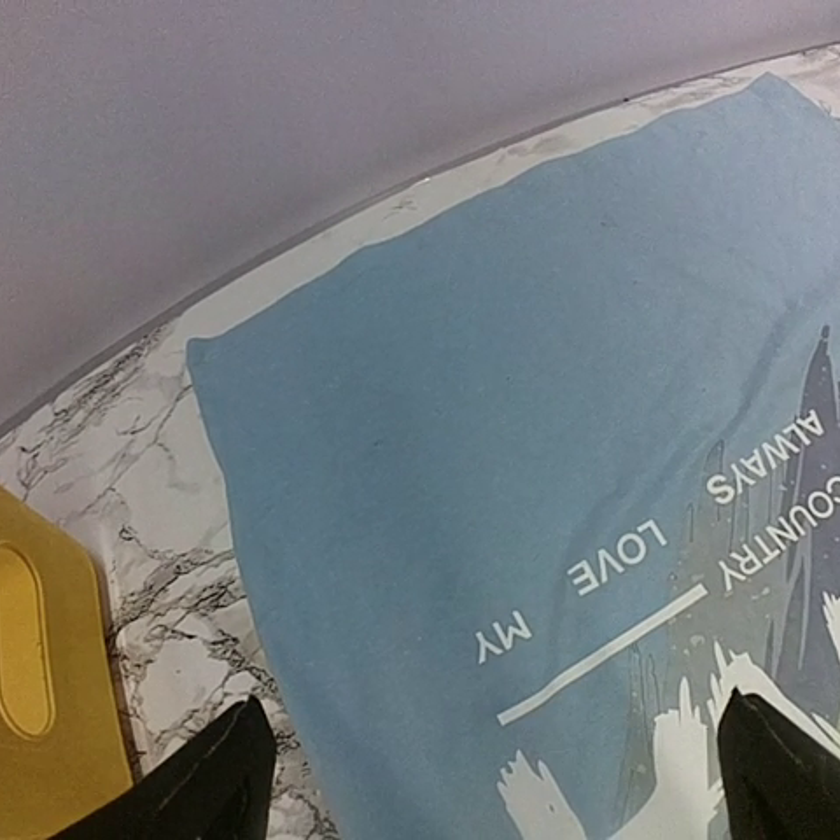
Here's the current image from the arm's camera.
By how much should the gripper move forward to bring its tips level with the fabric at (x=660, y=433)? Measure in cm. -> 16.8
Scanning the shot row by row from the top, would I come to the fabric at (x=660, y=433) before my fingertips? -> yes
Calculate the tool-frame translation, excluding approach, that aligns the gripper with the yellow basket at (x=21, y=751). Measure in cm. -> left 17.6, then down 8.4
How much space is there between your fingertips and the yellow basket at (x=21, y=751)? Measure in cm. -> 19.7
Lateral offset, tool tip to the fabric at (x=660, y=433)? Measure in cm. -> right 7.4
